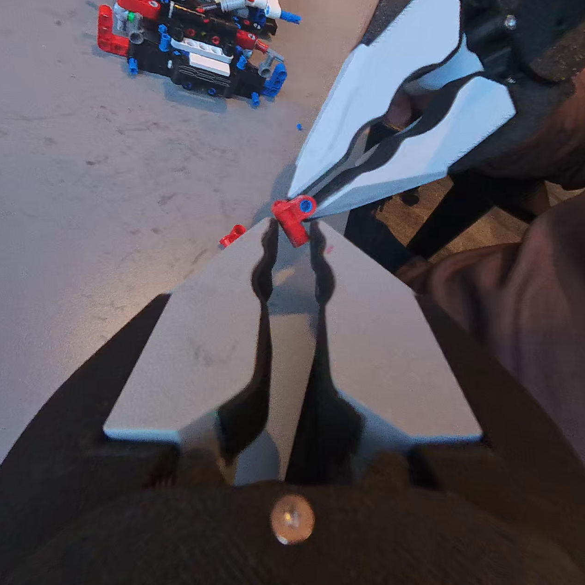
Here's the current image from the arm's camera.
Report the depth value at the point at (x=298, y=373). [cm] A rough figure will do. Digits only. 19
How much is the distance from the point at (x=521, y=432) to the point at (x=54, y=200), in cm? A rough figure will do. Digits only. 19
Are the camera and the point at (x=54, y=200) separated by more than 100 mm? Yep
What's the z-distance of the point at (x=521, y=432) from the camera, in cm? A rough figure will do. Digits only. 7
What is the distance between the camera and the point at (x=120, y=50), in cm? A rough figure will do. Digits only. 22
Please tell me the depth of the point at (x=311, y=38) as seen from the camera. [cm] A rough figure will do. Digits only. 33
